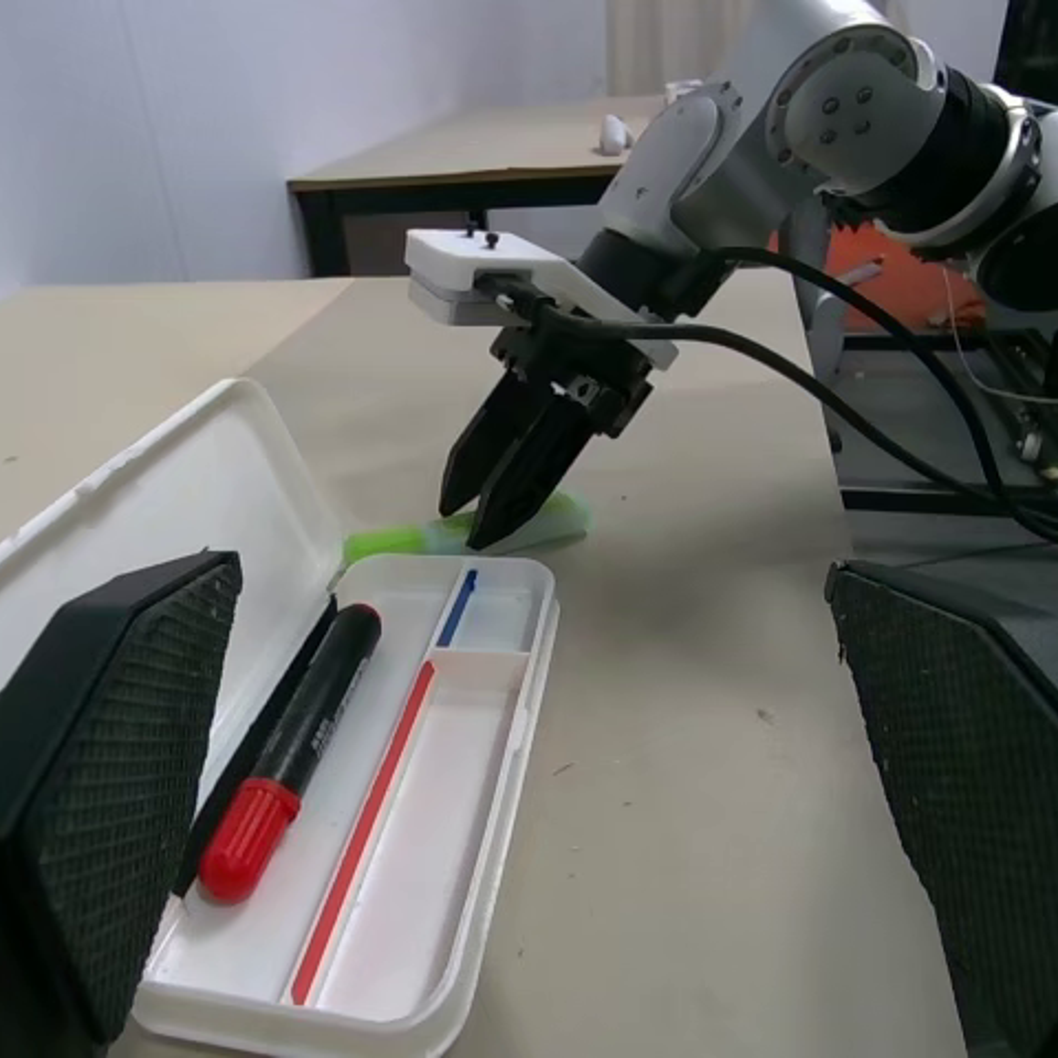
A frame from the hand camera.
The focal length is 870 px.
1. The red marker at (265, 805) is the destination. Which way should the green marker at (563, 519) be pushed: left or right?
Left
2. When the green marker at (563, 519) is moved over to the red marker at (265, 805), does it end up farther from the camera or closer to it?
Closer
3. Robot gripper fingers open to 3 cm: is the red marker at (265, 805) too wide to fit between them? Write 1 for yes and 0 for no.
0
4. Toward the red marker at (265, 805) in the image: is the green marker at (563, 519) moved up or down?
Down
